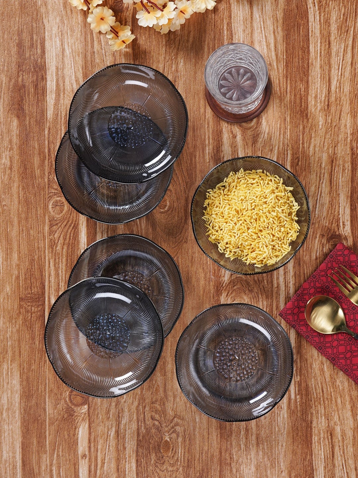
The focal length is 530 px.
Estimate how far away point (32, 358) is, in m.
0.704
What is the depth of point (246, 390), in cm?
67.2
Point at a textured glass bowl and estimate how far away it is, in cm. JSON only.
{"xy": [127, 122], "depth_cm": 63.6}
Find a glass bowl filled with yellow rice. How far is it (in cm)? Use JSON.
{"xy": [250, 214], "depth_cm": 64.3}
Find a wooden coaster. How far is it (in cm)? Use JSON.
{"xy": [241, 116], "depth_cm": 66.8}
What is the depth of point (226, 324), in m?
0.675
